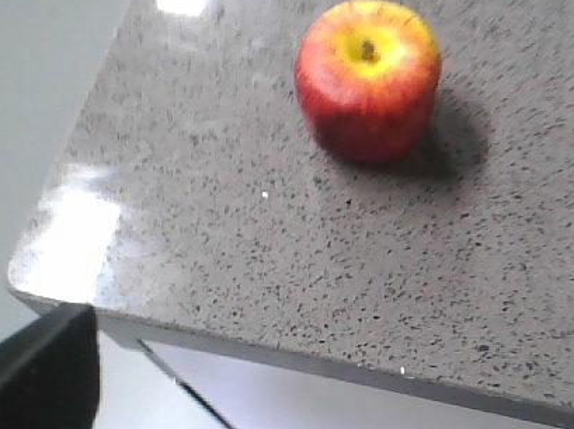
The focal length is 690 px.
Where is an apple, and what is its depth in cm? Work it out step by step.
Location: (369, 62)
Opposite edges: (350, 160), (380, 0)
Apparent size = √((380 - 350)² + (160 - 0)²) = 163 px
Actual size ≈ 7.4 cm
Depth = focal length · actual size / apparent size = 690 · 7.4 / 163 = 31.3 cm
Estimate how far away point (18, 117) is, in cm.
137.0
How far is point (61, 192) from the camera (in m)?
0.339
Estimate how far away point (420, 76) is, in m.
0.305
